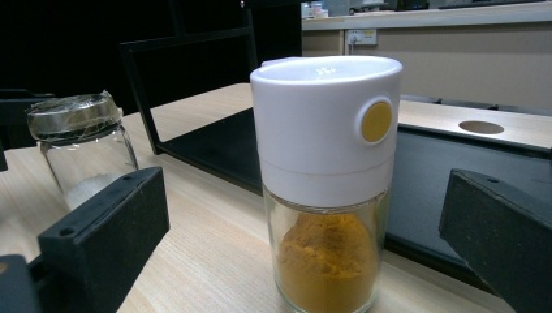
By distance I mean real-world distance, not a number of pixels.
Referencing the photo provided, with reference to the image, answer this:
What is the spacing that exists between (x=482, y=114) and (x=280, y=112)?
18.30 inches

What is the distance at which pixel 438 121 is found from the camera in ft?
1.379

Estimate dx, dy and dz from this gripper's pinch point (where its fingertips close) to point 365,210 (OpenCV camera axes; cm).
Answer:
(3.0, 1.7, 0.9)

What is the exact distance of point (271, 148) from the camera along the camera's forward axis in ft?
0.382

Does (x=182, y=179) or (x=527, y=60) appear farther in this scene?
(x=527, y=60)

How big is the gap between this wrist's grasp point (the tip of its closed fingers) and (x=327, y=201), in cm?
1.7

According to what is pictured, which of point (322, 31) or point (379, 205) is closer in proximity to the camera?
point (379, 205)

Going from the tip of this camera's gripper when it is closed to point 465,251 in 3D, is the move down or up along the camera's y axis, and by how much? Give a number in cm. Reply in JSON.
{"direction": "down", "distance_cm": 2.1}

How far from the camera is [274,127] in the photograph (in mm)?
110

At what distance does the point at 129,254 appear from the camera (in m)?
0.071

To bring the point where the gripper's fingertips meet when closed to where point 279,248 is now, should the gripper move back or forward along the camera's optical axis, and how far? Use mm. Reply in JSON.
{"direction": "forward", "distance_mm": 33}

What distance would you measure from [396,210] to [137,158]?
32.3 centimetres

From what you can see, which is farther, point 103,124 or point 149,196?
point 103,124

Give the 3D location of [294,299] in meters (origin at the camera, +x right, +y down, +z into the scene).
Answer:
(0.011, 0.079, 0.157)

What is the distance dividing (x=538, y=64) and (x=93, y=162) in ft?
5.458

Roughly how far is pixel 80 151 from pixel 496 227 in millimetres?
265

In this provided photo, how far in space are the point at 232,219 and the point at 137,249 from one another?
175 mm

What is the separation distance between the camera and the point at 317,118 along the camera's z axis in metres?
0.101

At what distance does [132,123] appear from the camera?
20.33 inches

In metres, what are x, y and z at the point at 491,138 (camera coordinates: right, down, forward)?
(0.247, -0.020, 0.322)

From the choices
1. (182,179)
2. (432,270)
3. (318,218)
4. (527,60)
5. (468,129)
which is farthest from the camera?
(527,60)

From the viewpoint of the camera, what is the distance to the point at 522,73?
1257 mm

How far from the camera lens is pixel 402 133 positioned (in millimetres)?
369

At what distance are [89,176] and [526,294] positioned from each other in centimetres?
27.4

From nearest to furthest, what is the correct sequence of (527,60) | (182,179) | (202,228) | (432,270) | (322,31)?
(432,270) < (202,228) < (182,179) < (527,60) < (322,31)

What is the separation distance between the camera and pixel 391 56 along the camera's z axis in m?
1.552

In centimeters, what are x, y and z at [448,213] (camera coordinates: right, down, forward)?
(5.4, 1.8, 8.9)
